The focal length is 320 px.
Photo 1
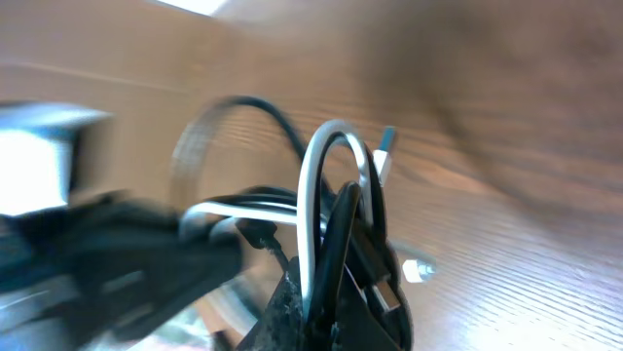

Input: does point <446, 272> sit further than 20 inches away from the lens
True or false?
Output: false
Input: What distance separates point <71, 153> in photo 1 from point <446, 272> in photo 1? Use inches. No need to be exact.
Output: 10
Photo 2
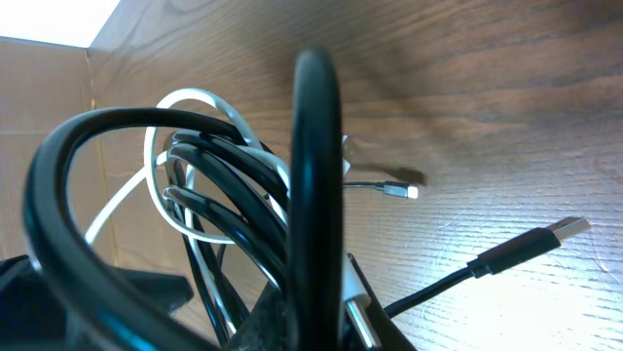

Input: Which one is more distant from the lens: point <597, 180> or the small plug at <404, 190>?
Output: small plug at <404, 190>
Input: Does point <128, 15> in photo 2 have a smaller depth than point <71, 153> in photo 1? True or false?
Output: false
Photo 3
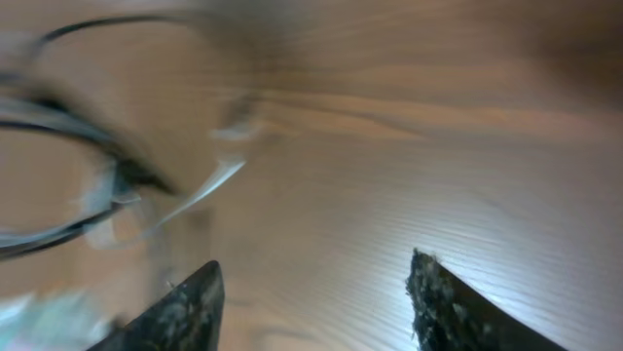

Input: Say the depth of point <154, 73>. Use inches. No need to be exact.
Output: 18
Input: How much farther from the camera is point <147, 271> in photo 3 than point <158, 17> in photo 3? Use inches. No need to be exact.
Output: 3
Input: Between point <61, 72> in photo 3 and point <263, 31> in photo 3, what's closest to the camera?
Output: point <263, 31> in photo 3
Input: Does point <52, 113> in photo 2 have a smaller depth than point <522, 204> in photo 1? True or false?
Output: false
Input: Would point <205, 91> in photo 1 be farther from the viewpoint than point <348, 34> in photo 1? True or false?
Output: true
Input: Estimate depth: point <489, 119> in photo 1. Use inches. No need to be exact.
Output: 9
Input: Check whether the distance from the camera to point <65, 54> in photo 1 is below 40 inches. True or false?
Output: true
